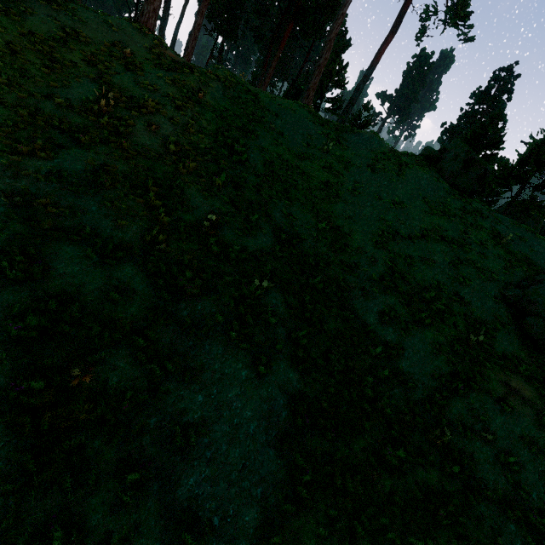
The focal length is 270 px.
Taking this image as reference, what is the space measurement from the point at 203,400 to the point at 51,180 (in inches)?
290

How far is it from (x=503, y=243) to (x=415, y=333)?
9.31 m

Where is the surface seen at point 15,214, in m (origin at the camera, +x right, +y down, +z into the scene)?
(-6.40, -1.45, 6.79)

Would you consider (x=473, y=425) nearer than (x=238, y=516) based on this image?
No

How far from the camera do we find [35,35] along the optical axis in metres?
11.0

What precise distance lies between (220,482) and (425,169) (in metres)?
18.2

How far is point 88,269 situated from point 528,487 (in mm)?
13370

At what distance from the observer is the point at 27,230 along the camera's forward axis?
6.67 metres

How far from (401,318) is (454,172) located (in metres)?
12.8

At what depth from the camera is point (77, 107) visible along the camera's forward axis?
10.1 metres

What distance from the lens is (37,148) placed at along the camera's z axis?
8203 mm

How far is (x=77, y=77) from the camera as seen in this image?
441 inches

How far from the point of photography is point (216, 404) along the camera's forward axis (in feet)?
19.4

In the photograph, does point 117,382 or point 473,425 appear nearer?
point 117,382

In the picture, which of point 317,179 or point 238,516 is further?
point 317,179

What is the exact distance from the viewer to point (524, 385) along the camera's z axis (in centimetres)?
969

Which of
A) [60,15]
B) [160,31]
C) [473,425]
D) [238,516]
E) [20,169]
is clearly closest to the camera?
[238,516]

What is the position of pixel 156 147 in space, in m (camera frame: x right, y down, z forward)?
(-4.64, -4.98, 10.88)

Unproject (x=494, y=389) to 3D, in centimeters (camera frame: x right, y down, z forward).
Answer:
(774, 409, 951)

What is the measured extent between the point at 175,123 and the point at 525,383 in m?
17.1

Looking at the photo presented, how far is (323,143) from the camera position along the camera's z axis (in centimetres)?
1652

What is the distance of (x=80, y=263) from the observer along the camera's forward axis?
21.4 ft

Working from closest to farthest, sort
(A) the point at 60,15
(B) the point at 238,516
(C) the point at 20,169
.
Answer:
(B) the point at 238,516 < (C) the point at 20,169 < (A) the point at 60,15
